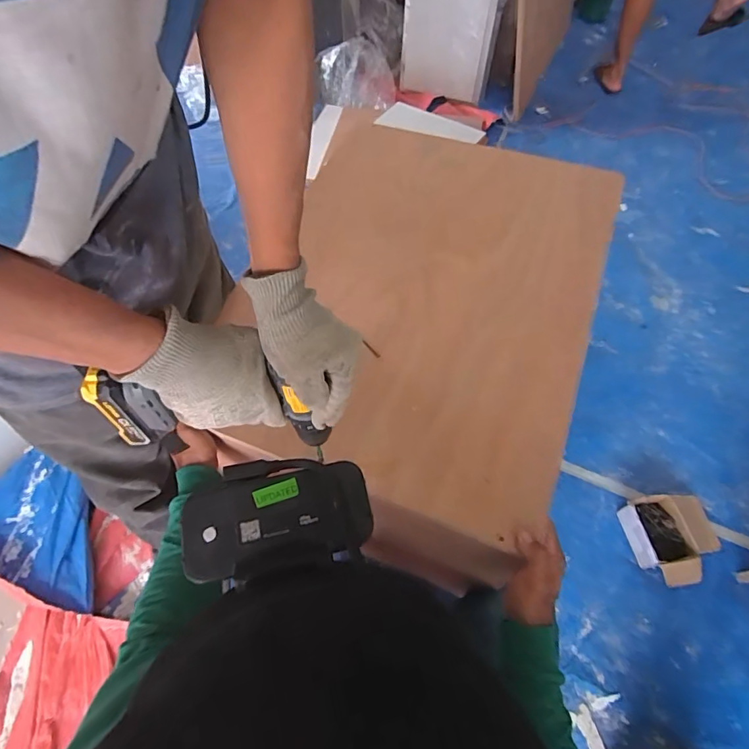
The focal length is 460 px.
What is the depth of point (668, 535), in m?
0.951
